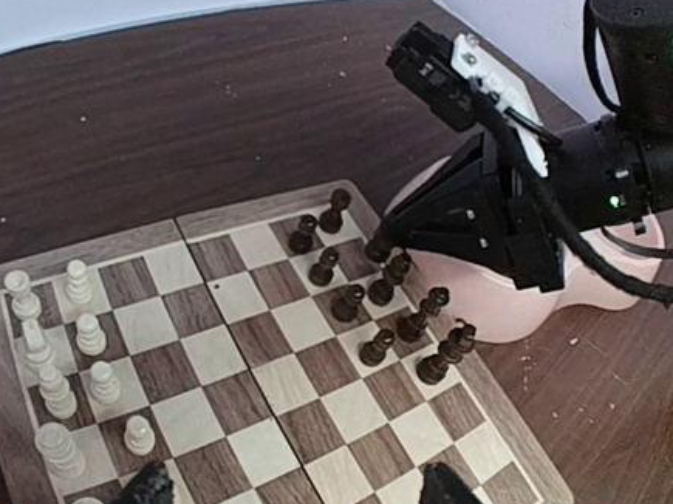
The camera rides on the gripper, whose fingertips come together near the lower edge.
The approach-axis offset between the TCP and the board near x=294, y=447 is 121 millimetres.
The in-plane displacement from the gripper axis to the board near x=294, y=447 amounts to 1 millimetre to the left and 127 millimetres down.
